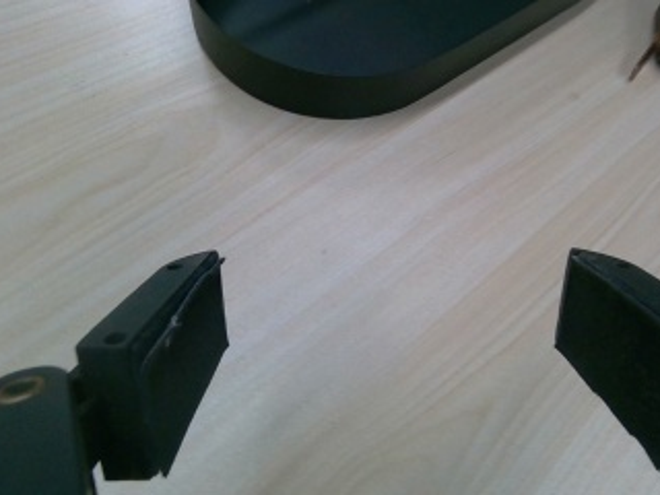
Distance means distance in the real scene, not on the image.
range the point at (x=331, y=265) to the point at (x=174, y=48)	5.7 inches
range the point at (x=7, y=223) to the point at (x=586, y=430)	9.8 inches
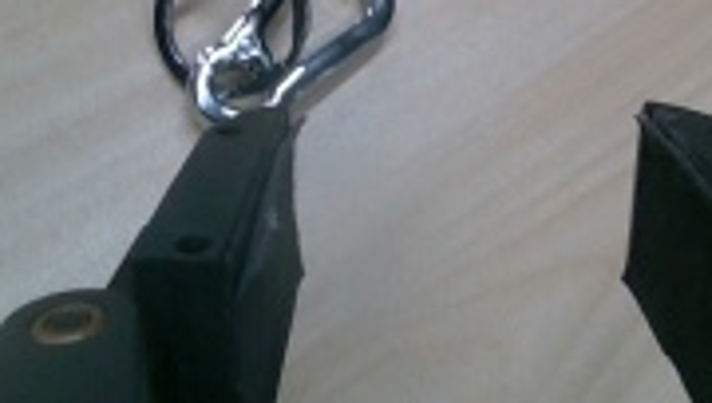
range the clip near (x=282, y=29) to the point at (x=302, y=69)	0.4 inches
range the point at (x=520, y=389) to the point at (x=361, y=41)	2.8 inches
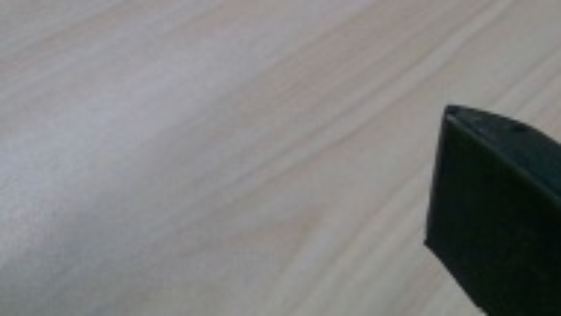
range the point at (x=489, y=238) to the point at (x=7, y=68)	4.3 inches
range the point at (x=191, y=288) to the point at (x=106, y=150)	1.5 inches
